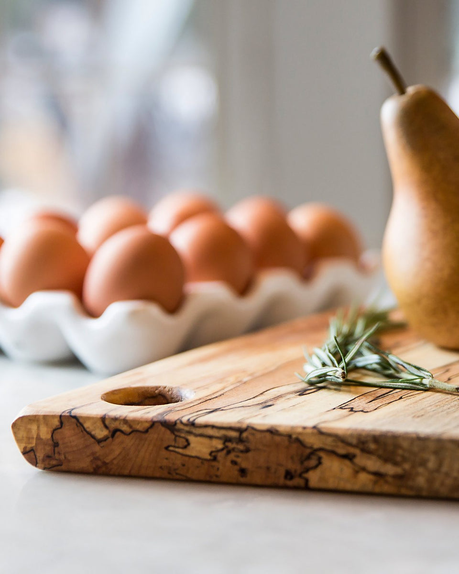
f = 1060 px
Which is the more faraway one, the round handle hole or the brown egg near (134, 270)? the brown egg
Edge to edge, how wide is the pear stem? approximately 5 millimetres
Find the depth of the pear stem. approximately 425 millimetres
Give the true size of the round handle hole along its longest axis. approximately 33 millimetres
